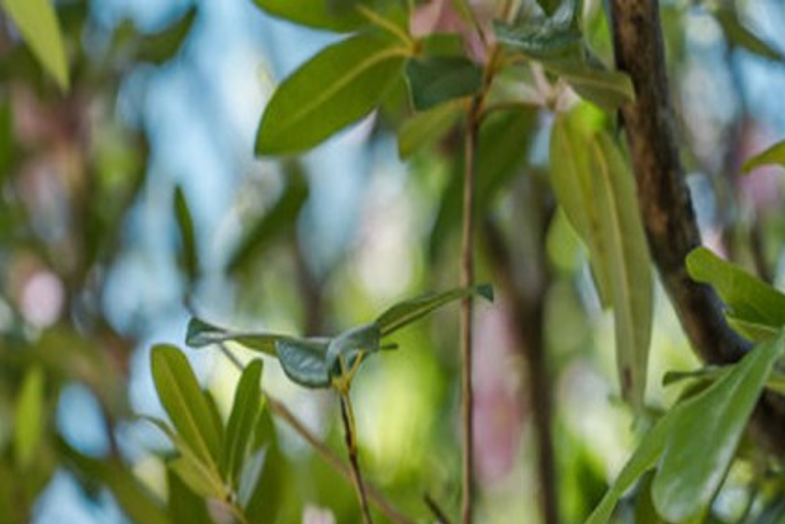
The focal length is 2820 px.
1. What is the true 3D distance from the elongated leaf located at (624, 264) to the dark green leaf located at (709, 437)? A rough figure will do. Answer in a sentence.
A straight line from the elongated leaf located at (624, 264) to the dark green leaf located at (709, 437) would be 0.3 m long.
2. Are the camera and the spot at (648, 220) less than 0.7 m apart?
no
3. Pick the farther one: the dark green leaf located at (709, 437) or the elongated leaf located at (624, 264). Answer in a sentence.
Between the dark green leaf located at (709, 437) and the elongated leaf located at (624, 264), the more distant from the lens is the elongated leaf.
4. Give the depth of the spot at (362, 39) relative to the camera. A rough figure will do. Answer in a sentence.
The scene depth at the spot at (362, 39) is 1.4 m.
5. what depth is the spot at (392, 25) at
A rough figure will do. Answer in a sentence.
The spot at (392, 25) is at a depth of 1.4 m.
